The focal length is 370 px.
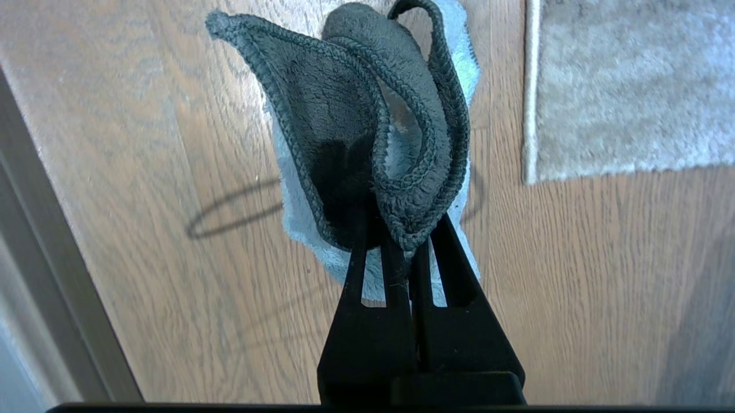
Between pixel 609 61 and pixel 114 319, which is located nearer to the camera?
pixel 609 61

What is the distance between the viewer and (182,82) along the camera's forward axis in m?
0.29

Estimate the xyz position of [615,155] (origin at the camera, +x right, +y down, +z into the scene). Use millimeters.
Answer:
(211, -49, 318)

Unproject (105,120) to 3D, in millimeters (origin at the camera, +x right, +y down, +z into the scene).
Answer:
(-208, -74, 292)

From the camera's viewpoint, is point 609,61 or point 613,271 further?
point 613,271

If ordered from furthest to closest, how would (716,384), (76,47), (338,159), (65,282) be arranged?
(716,384)
(65,282)
(76,47)
(338,159)

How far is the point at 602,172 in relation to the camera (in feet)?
1.07

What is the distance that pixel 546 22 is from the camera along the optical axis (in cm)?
27.7

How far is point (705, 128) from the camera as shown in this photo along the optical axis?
1.016ft

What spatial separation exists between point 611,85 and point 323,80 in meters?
0.27

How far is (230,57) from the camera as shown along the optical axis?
0.926ft

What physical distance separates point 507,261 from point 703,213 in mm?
188

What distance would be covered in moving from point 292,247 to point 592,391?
0.38 metres

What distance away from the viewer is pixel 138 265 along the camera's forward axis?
1.112 feet

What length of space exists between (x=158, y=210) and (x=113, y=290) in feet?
0.31

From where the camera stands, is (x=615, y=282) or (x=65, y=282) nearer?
(x=65, y=282)

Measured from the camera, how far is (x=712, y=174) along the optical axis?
1.111 ft

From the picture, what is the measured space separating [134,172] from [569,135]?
1.190ft

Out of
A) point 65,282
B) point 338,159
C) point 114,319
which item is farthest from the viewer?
point 114,319

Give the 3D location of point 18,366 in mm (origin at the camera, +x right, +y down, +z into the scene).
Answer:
(-261, 114, 278)

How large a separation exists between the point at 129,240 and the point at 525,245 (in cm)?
36.2

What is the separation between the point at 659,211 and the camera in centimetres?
34.9

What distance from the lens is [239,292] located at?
0.36m
